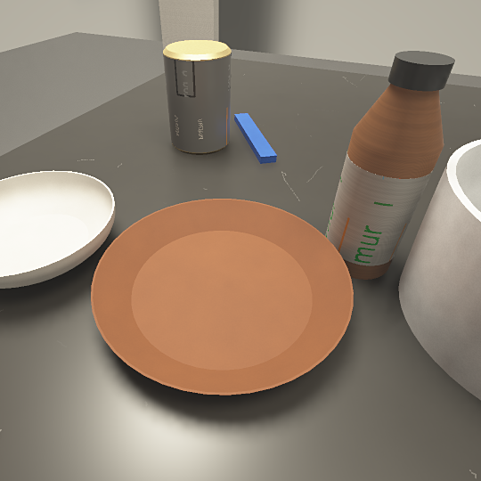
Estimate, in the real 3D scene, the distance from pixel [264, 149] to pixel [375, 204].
21.3cm
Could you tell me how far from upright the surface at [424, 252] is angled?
3°
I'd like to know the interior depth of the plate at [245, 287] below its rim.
1.8cm
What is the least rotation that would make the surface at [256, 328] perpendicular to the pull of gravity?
0°
